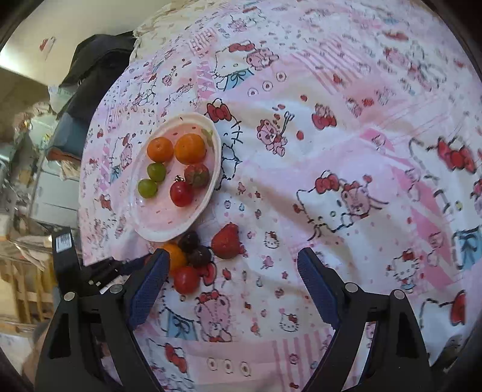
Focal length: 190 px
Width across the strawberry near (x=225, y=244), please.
About 2.8 centimetres

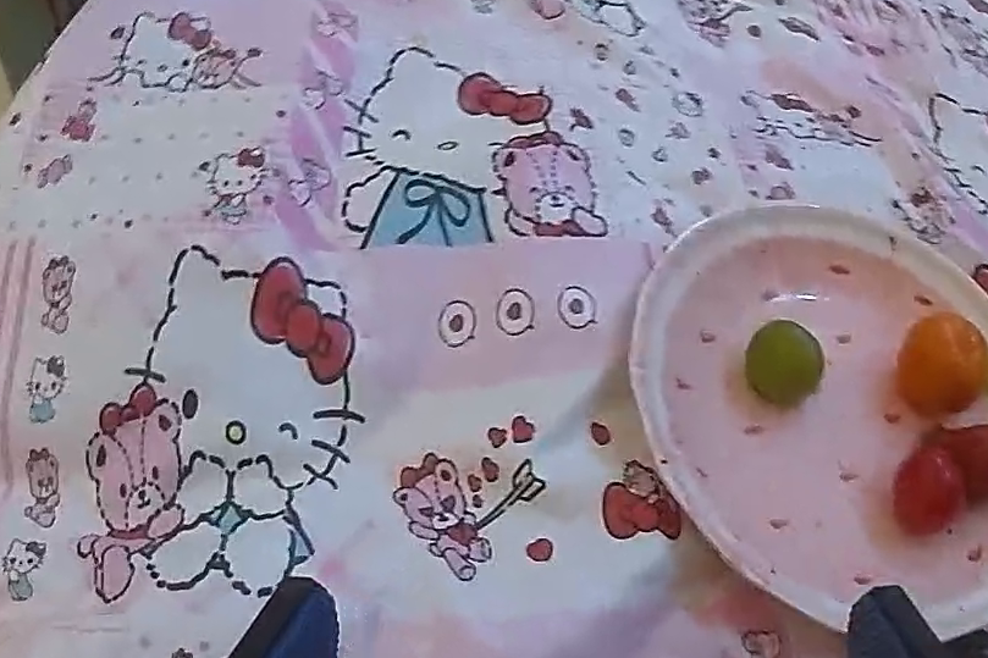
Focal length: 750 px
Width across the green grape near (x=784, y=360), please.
About 3.2 centimetres

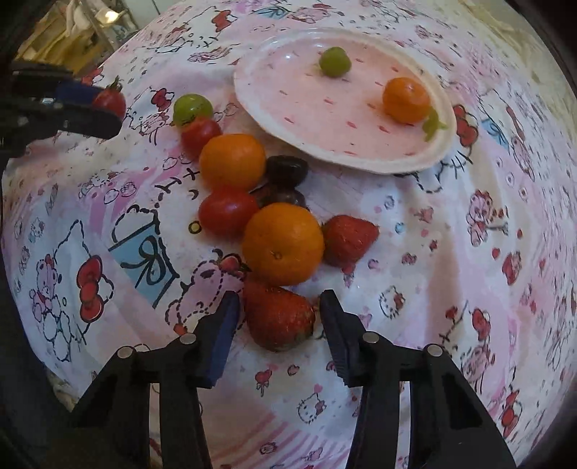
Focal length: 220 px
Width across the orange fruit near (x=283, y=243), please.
About 4.0 centimetres

